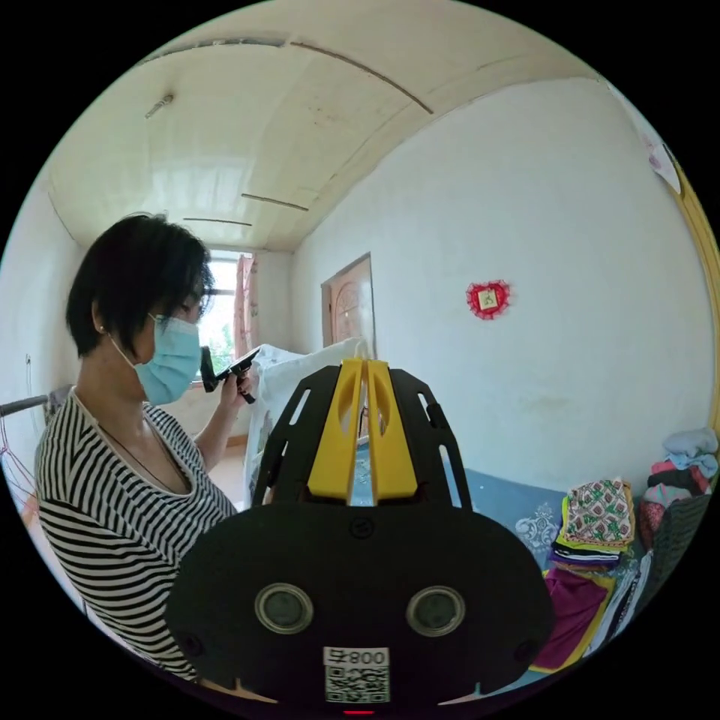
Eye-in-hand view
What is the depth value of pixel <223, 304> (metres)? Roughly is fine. 3.53 metres
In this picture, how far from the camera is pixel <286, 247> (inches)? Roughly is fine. 150 inches
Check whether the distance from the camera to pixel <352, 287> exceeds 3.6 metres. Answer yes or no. No
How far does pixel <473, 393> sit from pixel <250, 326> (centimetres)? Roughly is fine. 386 centimetres
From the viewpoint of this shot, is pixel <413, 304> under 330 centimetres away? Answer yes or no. Yes
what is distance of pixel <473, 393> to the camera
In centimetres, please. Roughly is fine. 142 centimetres
